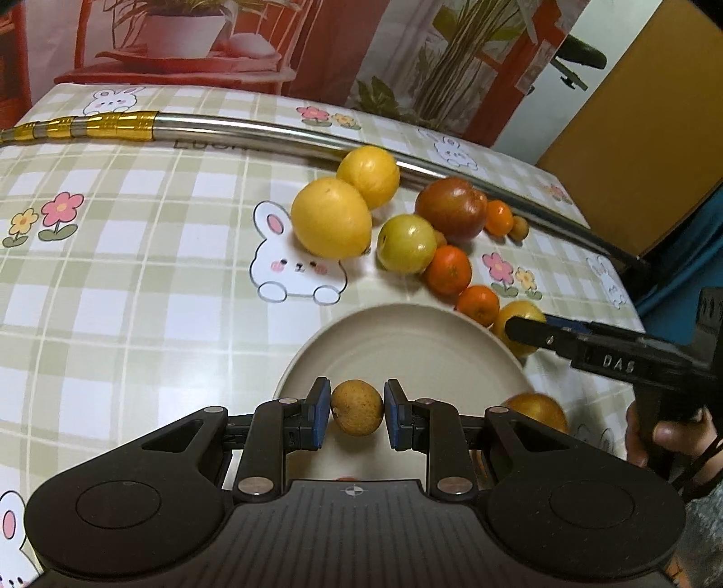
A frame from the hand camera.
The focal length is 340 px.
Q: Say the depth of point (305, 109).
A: about 37cm
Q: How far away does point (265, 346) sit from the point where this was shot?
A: about 20cm
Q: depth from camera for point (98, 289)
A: about 18cm
